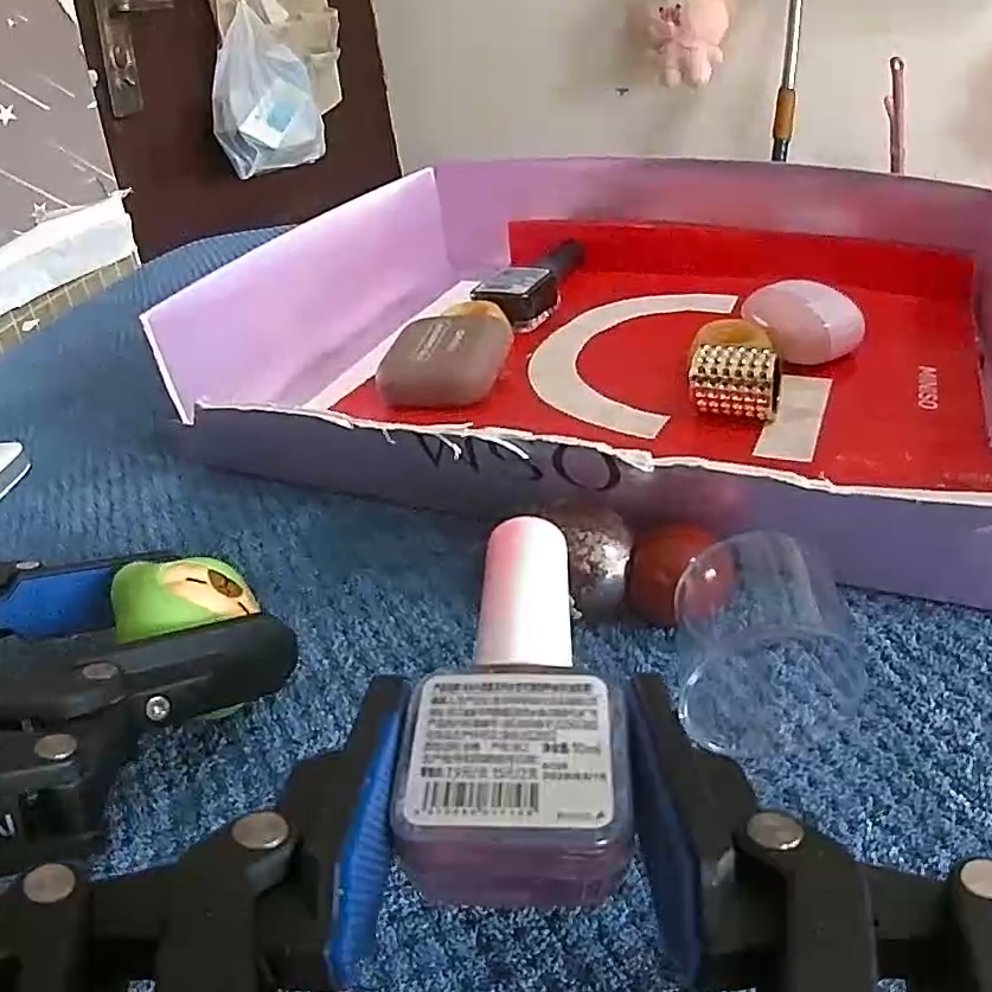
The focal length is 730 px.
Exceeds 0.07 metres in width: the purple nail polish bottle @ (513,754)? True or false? False
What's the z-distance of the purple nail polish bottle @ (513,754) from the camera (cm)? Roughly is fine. The purple nail polish bottle @ (513,754) sits about 10 centimetres away.
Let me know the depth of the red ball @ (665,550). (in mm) Around 177 millimetres.
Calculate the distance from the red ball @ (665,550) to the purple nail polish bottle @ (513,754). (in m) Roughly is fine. The distance is about 0.09 metres.
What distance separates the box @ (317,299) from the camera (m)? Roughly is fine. 0.33 metres, roughly.
